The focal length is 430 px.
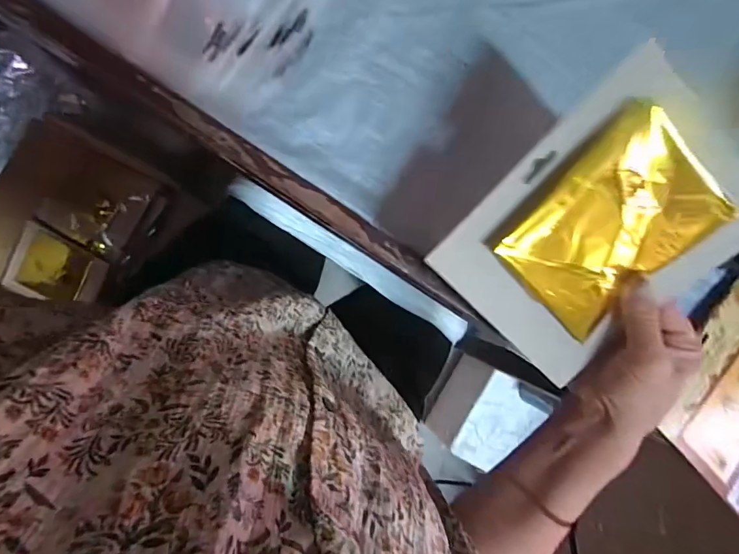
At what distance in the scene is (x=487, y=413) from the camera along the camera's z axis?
3.475ft

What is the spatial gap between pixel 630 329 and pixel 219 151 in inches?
13.89

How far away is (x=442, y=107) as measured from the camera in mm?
409

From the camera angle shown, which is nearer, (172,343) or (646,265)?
(172,343)

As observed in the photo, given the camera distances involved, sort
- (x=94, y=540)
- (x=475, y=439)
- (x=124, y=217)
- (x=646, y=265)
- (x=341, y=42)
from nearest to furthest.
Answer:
(x=94, y=540)
(x=646, y=265)
(x=341, y=42)
(x=124, y=217)
(x=475, y=439)

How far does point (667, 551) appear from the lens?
2.661ft

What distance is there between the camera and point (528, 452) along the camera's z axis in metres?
0.400

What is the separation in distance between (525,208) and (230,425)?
0.772 ft

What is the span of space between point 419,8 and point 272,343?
32.8 centimetres

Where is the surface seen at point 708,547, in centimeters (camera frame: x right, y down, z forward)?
(56.3, 45.5, 78.0)

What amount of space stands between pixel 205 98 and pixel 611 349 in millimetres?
384

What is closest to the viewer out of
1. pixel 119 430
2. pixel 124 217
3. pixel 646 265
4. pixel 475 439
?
pixel 119 430

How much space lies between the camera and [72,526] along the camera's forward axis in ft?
0.502

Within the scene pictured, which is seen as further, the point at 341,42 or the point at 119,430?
the point at 341,42

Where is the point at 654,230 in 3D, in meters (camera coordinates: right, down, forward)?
(0.202, -0.033, 0.330)

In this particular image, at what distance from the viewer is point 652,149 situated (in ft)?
0.974

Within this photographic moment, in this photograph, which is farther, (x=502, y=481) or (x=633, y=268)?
(x=502, y=481)

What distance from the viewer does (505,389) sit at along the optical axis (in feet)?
3.462

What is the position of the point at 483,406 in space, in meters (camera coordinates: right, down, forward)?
(0.268, 0.312, 1.068)

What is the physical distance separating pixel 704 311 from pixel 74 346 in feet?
1.851

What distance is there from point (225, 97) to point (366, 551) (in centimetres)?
34.6

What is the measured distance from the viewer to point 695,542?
79.1 cm

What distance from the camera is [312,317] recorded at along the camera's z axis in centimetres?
40.6
